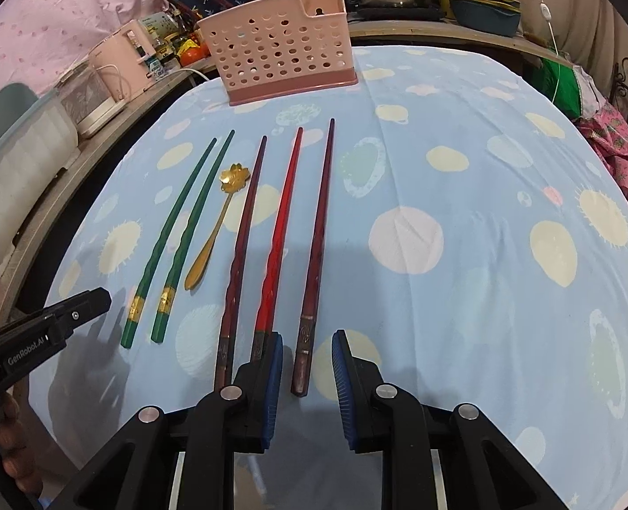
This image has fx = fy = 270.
i need the depth for pixel <284, 288>
Give it in cm. approx. 15.3 centimeters
i need the depth for pixel <265, 370>
Give it in cm. approx. 8.9 centimeters
i need the depth for pixel <268, 228>
Give it in cm. approx. 18.1 centimeters
i need the depth for pixel <477, 284>
Give it in cm. approx. 12.8 centimeters
